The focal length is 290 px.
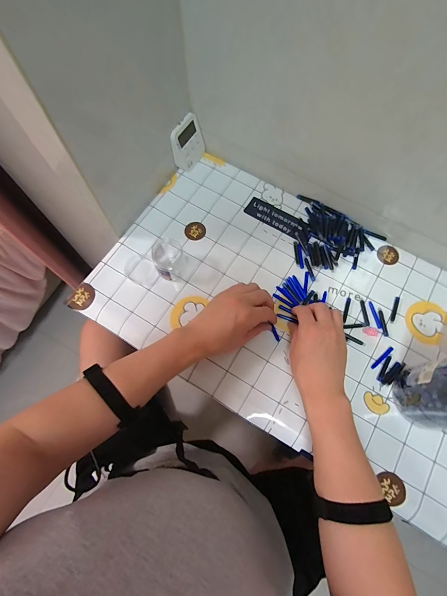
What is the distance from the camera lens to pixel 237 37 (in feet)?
1.453

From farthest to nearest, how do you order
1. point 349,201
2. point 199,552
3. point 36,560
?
1. point 349,201
2. point 199,552
3. point 36,560

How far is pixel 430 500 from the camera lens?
1.335 feet

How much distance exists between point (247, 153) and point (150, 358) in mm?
454

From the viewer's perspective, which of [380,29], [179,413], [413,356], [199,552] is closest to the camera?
[199,552]

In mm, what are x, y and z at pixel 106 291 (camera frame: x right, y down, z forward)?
(-207, -9, 523)

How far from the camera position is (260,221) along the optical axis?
0.587m

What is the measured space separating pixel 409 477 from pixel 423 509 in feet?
0.155

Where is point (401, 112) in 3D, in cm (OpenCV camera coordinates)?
(23.2, -23.9, 39.5)

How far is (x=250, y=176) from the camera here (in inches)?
24.83

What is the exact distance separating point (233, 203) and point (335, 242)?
213 millimetres

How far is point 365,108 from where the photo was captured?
1.348 feet

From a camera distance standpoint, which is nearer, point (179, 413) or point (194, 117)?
point (194, 117)

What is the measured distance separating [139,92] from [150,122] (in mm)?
48

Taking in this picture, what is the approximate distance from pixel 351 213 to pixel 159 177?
1.250ft

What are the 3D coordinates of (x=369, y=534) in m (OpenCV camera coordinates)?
(0.158, 0.257, 0.295)

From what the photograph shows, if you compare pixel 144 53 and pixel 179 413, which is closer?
pixel 144 53

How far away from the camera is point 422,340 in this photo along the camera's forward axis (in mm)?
497

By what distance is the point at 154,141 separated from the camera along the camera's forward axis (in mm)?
562

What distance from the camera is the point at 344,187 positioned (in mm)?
528

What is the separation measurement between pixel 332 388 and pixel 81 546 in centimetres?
31.3

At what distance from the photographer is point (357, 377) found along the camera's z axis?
469 millimetres

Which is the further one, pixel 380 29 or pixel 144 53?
pixel 144 53
